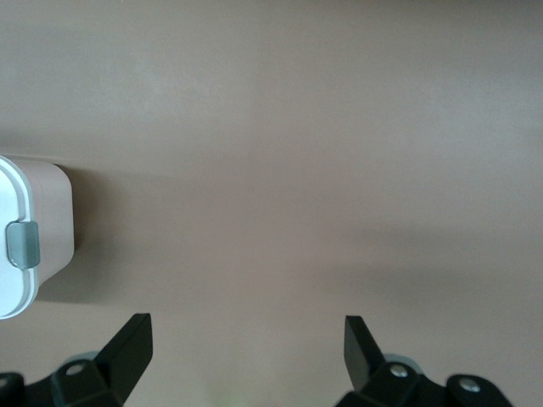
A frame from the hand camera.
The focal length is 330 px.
> How far does the surface at (193,116) lie from the point of view of this shot?
55.0 centimeters or so.
> Tell me the distance from the viewpoint to the surface at (53,309).
Approximately 62.3 centimeters.
> Depth to the surface at (450,356), please.
63.0 centimeters or so.
> Give me the range from the camera to the surface at (488,114).
54.2 centimeters from the camera.
> distance from camera to the surface at (450,346)?
I'd say 62.6 centimeters.
> The surface at (58,213) — depth?
I'd say 51.7 centimeters.
> Can you tell how far the surface at (408,220) is from the camera?
Maybe 58.0 centimeters.
> What's the spatial distance between the surface at (53,309) and the surface at (450,346)?
approx 76.6 centimeters
